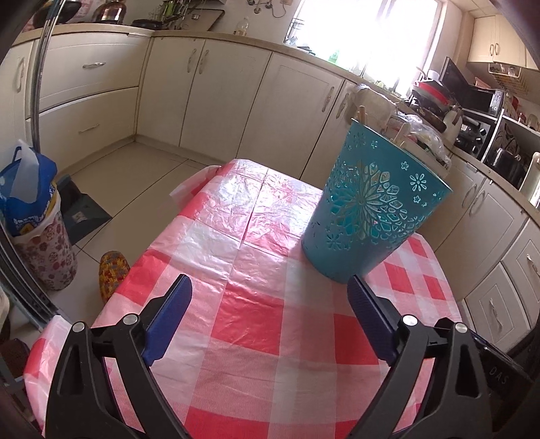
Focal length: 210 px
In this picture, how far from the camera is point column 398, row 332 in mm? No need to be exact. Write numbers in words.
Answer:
Sixty-three millimetres.
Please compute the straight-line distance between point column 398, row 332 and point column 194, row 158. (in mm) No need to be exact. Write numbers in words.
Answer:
One thousand two hundred eighty-six millimetres.
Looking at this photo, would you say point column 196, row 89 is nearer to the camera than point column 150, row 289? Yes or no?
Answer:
No.
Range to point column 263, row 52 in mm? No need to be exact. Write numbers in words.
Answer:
Seven hundred sixty-eight millimetres.
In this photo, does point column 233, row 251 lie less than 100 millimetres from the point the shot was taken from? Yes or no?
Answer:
No.
